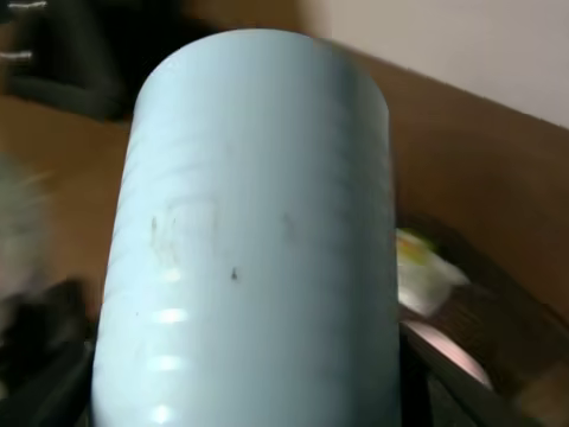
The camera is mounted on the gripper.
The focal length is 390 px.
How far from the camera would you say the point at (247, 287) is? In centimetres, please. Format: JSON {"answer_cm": 6.6}
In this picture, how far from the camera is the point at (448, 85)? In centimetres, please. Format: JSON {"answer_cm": 71.6}
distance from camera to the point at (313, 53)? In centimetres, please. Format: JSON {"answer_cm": 8.5}
